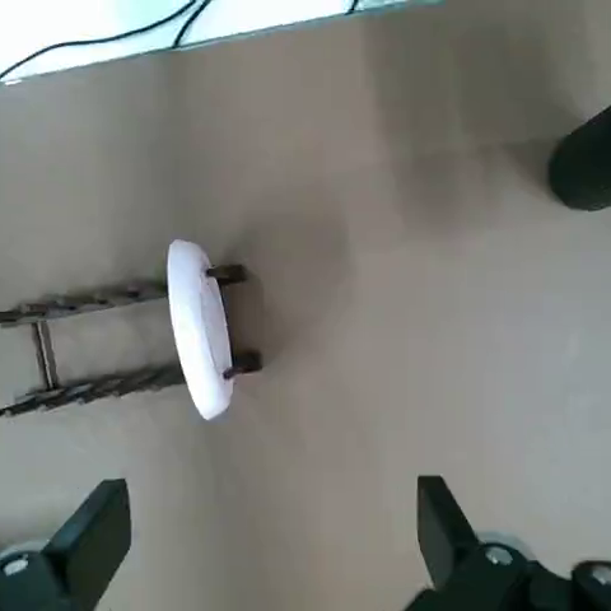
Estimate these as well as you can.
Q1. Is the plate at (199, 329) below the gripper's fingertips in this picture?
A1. No

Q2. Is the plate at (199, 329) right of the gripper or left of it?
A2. Left

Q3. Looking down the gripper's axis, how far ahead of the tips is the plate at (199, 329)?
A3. 27.0 centimetres

